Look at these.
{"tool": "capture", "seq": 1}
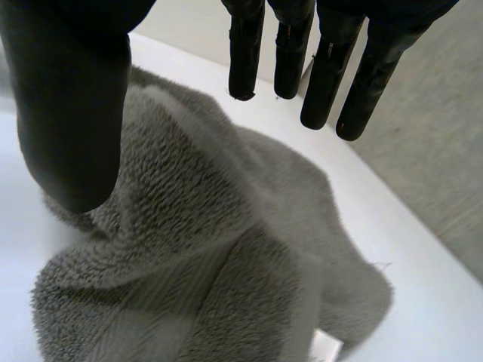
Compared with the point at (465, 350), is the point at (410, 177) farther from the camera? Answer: yes
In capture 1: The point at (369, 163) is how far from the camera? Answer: 69.2 cm
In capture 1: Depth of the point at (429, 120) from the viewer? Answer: 59.0 cm
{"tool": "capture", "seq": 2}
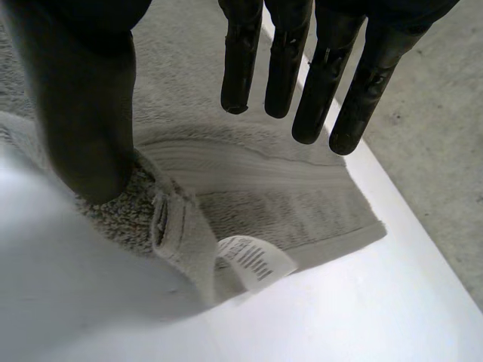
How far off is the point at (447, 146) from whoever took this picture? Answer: 53.1 cm
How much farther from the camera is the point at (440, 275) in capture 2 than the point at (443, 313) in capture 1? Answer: 11.9 cm
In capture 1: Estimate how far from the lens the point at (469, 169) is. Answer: 52.3 cm
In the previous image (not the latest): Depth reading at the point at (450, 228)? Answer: 53.8 cm
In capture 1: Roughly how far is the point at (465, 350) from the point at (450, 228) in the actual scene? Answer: 25.5 cm
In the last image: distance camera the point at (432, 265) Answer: 49.4 cm
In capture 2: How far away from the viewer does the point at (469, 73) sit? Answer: 49.9 cm
